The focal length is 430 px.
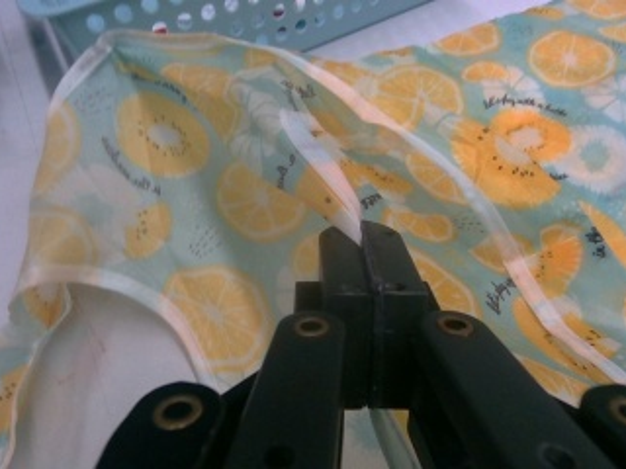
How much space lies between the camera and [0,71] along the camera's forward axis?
0.318 m

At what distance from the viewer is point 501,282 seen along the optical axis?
0.196 m

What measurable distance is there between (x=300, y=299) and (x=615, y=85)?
0.907 ft

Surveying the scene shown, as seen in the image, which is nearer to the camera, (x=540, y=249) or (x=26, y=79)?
(x=540, y=249)

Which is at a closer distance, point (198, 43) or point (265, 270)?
point (198, 43)

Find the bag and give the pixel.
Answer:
[227,196]

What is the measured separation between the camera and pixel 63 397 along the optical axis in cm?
18.7

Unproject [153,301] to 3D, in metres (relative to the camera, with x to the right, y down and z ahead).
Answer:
(-0.072, 0.031, 0.193)

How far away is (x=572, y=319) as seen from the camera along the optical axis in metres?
0.188

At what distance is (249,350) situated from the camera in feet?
0.625

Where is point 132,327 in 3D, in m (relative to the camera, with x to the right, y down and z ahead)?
(-0.086, 0.044, 0.202)

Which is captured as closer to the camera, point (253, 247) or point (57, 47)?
point (253, 247)

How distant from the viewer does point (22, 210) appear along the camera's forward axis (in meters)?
0.247

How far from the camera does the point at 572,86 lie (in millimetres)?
262

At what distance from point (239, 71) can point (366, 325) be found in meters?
0.127

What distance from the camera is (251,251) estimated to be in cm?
20.5

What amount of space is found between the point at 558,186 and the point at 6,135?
34.1cm

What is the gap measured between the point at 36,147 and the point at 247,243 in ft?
0.565
